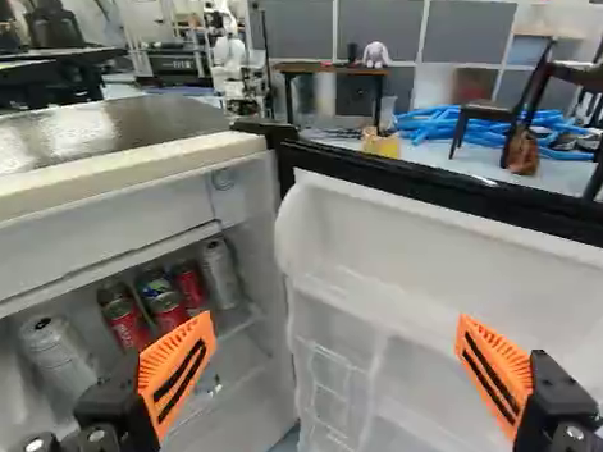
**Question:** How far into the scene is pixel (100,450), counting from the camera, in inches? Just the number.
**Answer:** 3.9

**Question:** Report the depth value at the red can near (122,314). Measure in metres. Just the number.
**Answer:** 0.568

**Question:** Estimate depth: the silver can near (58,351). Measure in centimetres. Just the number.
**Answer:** 47.8

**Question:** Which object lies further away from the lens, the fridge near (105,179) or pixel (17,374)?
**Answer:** pixel (17,374)

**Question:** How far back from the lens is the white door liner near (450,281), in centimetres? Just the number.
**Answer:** 33.4

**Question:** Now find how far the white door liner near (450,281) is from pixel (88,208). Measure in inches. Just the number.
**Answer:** 17.3

